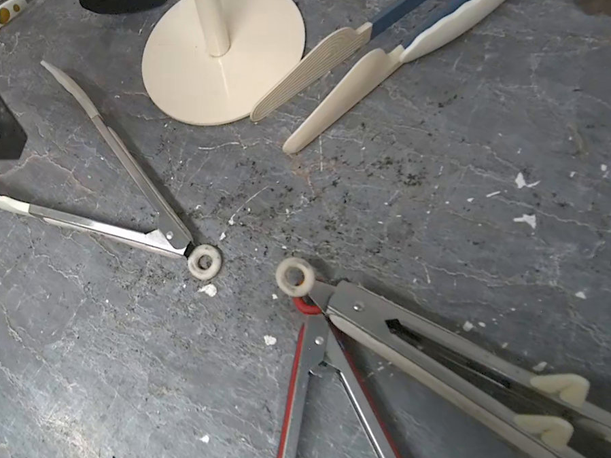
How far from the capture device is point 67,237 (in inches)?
13.17

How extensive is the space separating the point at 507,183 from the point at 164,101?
0.816ft

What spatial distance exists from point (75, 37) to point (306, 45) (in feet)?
0.739

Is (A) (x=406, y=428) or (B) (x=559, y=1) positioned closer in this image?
(A) (x=406, y=428)

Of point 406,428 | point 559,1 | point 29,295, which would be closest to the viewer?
point 406,428

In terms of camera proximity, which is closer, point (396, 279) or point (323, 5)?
point (396, 279)

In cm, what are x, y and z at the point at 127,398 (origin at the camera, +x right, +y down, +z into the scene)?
(-12.1, 11.0, 29.5)

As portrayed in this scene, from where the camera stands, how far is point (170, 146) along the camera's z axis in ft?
1.179

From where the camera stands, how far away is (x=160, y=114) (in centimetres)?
37.0

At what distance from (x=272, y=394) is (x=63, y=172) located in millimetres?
241

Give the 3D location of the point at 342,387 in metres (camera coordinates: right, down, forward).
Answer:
(0.018, 0.089, 0.299)

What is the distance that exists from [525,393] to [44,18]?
48.7 cm

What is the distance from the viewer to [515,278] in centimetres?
32.0

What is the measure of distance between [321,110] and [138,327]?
7.57 inches

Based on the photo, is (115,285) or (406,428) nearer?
(406,428)

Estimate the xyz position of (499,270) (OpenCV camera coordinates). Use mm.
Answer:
(107, 22, 322)

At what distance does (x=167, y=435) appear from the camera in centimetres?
28.7

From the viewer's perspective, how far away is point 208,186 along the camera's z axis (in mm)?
346

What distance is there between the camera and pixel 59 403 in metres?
0.293

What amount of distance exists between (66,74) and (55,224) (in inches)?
5.82

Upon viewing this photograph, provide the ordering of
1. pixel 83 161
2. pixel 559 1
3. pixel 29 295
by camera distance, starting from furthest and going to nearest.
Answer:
pixel 559 1
pixel 83 161
pixel 29 295

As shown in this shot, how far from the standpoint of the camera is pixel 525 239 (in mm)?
328

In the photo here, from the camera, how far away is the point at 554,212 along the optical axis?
0.333m
